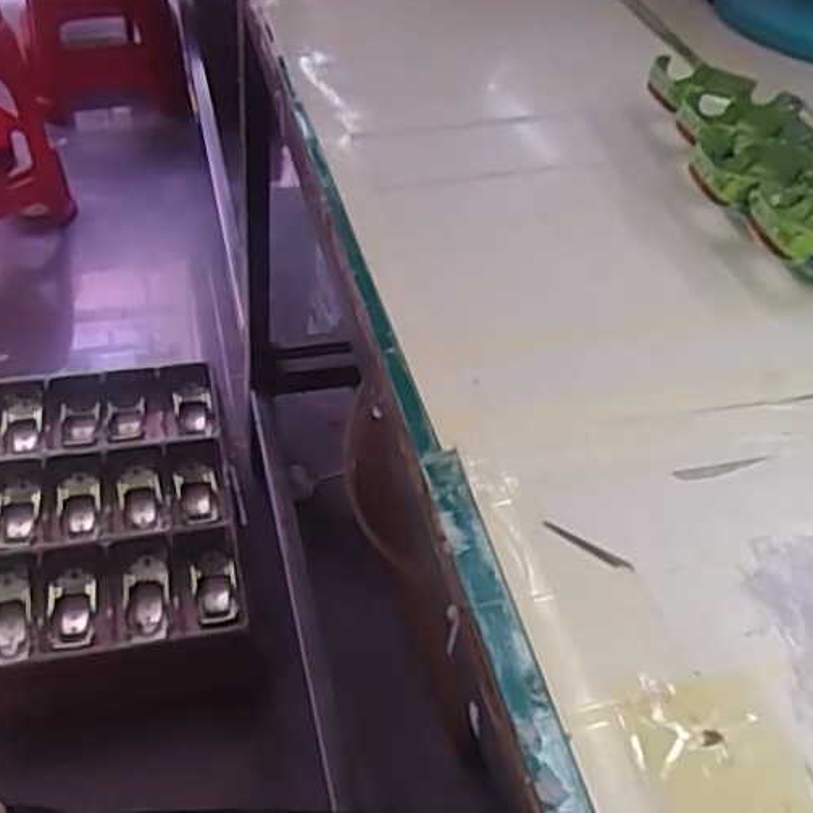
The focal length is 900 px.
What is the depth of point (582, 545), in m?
0.387
